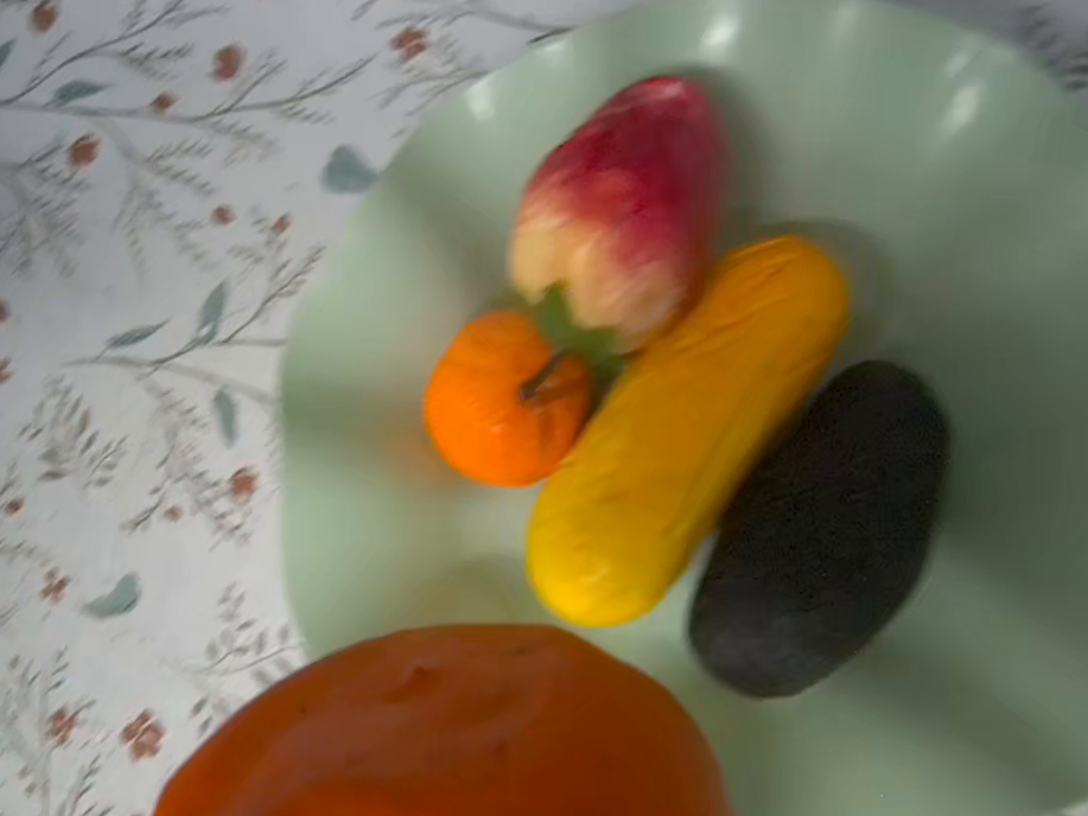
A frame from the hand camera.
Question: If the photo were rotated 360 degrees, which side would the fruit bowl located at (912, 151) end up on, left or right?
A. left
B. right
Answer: B.

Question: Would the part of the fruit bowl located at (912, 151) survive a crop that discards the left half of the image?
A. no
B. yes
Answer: B.

